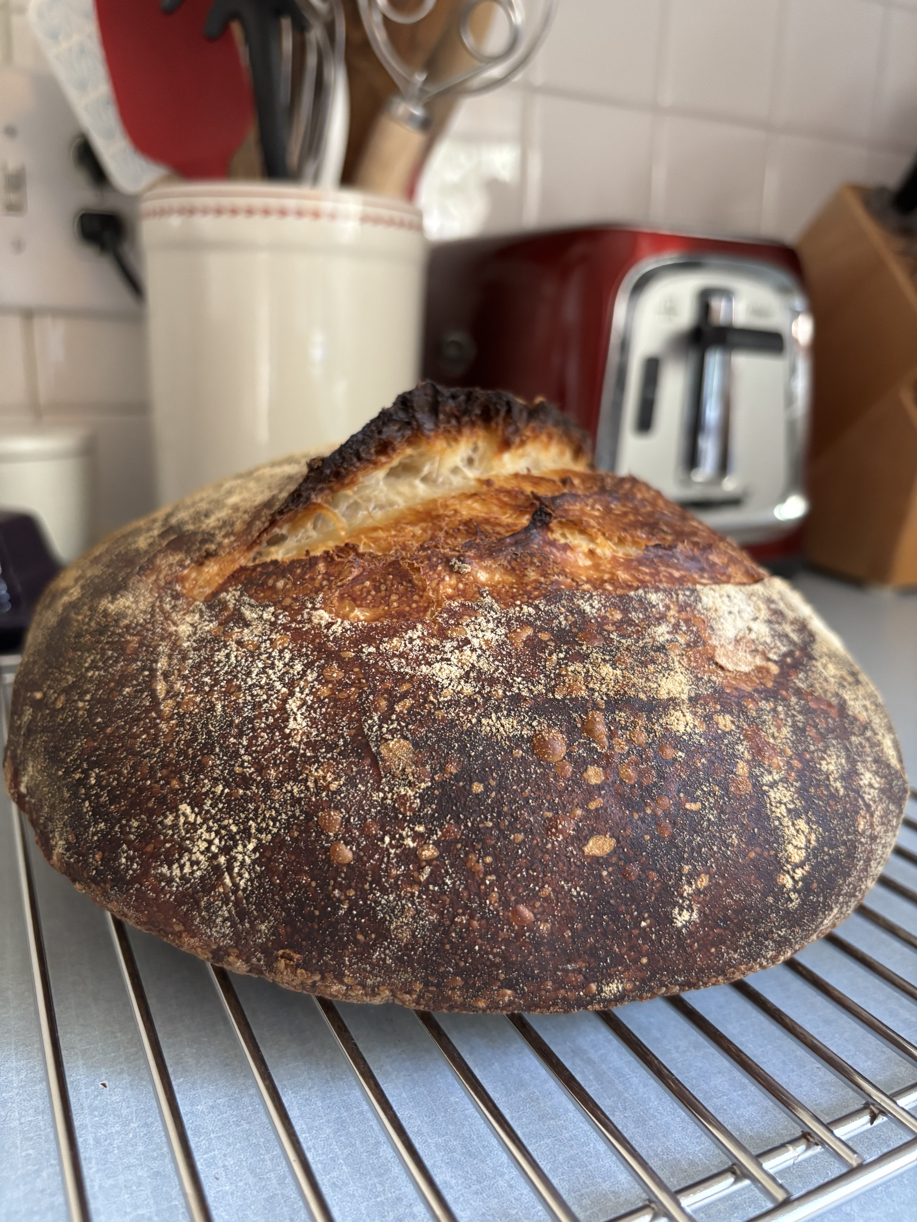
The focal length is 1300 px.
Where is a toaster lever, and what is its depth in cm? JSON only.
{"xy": [717, 381], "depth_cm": 65.9}
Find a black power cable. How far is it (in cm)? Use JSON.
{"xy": [108, 242], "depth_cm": 66.1}
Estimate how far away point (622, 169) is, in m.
0.790
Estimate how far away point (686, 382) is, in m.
0.660
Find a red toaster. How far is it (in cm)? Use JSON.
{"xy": [643, 357], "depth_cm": 64.8}
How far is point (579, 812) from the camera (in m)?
0.382
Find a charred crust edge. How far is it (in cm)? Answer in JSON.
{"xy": [426, 425], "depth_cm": 43.8}
